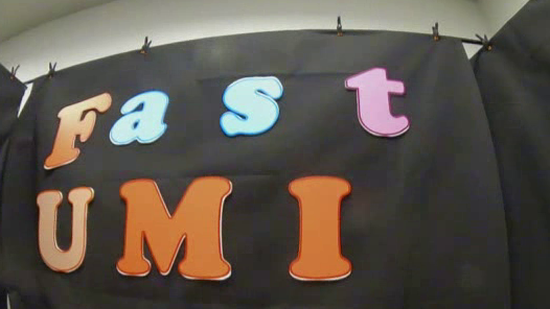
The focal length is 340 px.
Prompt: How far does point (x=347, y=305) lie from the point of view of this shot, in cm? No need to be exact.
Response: 72 centimeters

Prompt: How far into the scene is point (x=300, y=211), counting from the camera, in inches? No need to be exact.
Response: 33 inches

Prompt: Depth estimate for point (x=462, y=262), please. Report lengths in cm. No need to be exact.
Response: 71 centimeters

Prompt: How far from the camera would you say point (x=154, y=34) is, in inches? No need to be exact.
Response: 79 inches

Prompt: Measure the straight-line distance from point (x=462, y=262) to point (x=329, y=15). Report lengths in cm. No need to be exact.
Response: 188 centimeters

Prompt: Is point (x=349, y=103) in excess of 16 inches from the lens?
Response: yes

